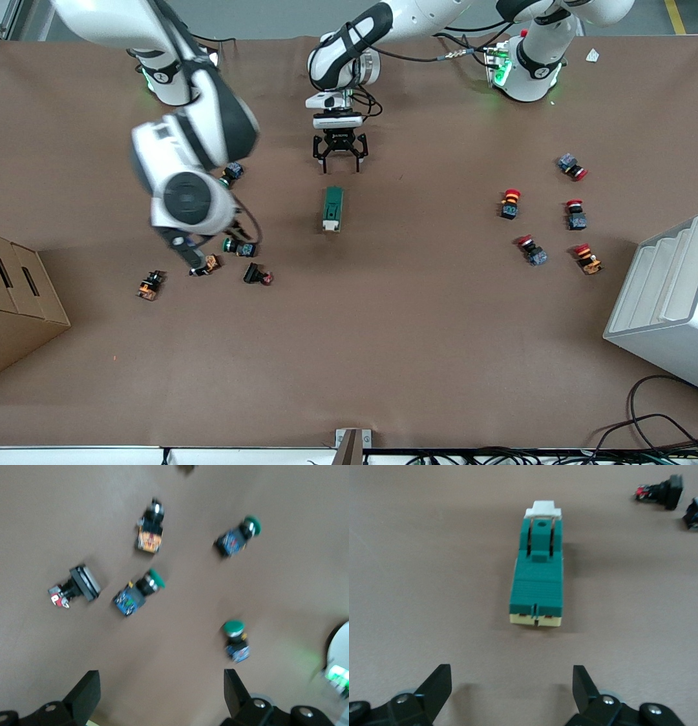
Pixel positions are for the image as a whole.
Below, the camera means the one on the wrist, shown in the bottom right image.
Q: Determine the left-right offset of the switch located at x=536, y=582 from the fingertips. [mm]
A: Looks like 20 mm right.
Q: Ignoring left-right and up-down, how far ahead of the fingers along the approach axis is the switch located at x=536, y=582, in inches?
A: 1.0 in along the approach axis.
